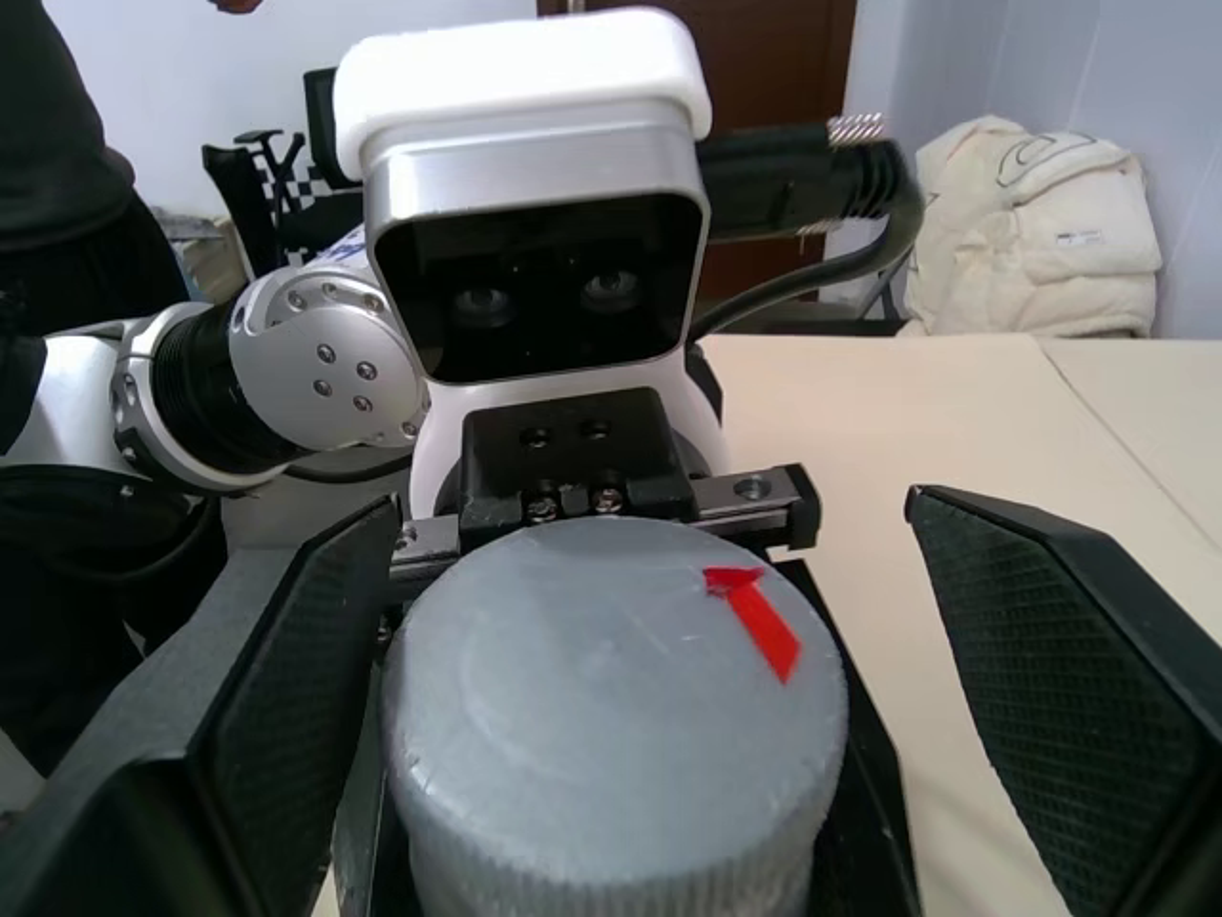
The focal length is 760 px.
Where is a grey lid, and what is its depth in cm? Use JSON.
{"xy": [600, 753], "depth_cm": 6.5}
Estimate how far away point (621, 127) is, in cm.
8.8
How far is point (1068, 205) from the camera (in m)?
0.95
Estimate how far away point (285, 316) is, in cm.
20.8
